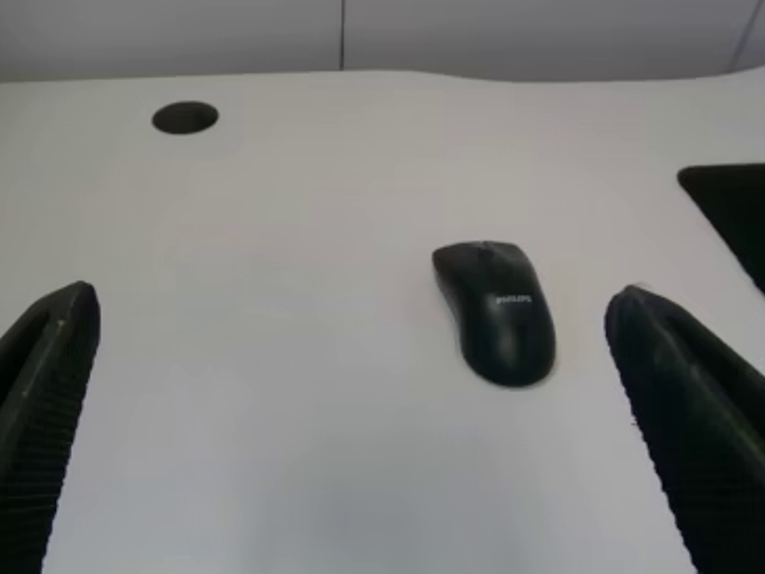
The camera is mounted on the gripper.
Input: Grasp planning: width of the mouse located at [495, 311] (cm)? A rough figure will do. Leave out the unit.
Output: 5
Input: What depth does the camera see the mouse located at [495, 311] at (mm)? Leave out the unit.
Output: 388
